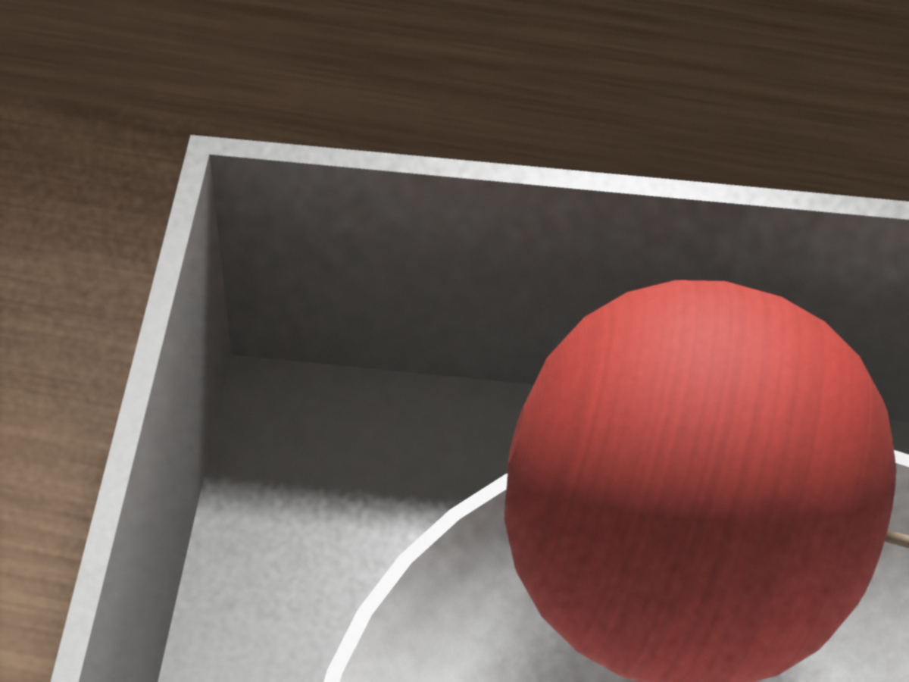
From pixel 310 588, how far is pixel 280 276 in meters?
0.07

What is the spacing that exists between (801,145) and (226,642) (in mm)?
209

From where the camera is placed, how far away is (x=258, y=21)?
672 mm

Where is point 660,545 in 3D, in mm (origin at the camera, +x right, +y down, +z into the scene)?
(38, 37, 450)

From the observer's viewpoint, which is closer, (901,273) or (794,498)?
(794,498)

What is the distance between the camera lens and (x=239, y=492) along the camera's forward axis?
572 millimetres

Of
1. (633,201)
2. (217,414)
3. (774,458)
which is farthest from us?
(217,414)

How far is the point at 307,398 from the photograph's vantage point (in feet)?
1.93

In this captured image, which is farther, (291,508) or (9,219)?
(9,219)

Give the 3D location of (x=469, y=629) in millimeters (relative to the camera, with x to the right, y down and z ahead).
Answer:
(3, 61, 520)

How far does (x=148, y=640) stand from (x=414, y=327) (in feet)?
0.34

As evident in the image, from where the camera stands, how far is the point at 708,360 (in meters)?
0.46

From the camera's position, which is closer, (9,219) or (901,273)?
(901,273)

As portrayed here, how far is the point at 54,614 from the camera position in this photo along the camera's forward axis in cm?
55.5

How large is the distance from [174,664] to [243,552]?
33 mm

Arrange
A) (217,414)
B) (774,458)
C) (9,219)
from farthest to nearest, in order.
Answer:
(9,219)
(217,414)
(774,458)

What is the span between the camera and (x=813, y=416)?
0.46 meters

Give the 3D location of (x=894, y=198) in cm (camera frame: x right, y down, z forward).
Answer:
(11.3, -3.7, 63.3)

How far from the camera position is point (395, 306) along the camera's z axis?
0.57m

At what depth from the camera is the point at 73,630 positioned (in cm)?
46.5

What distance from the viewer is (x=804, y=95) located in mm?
656

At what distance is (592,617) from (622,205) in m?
0.11

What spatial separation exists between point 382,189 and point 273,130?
11.1 cm
